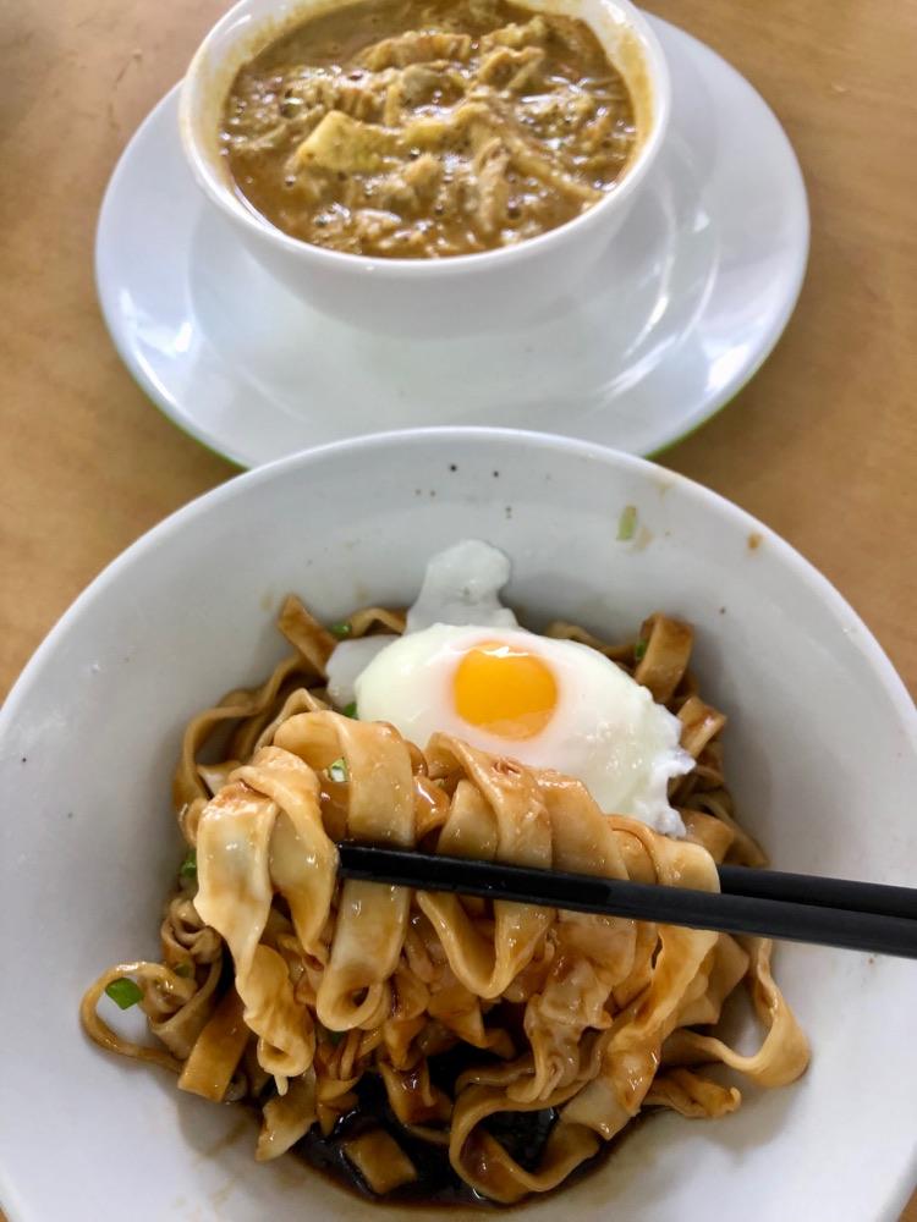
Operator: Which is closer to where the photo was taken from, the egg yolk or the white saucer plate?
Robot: The egg yolk.
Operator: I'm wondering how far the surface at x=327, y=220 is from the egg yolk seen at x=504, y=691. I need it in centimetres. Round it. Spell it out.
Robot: Thirteen centimetres.
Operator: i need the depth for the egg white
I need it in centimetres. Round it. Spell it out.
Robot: Thirty-six centimetres.
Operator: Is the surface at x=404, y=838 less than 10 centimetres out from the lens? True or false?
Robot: False.
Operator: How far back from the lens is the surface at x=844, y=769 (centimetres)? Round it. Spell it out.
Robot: Thirty-three centimetres.
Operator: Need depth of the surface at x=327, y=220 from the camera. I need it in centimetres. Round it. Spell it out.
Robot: Forty centimetres.
